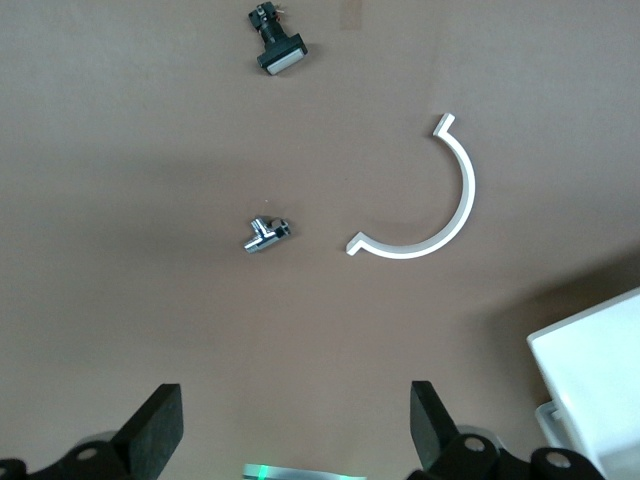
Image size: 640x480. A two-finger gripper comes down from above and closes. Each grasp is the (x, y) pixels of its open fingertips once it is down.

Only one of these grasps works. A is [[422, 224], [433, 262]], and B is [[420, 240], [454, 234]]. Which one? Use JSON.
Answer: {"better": "A", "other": "finger_hits_object"}

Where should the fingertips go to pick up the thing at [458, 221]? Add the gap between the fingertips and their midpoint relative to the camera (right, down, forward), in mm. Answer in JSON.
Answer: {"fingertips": [[441, 218], [460, 232]], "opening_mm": 30, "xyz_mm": [155, -23, 468]}

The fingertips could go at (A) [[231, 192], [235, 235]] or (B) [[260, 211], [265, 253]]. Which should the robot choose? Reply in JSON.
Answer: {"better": "B", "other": "misses"}

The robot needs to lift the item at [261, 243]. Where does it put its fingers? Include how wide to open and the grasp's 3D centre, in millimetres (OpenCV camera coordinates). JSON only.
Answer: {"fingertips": [[239, 252], [297, 220]], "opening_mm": 87, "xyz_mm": [-68, -10, 483]}

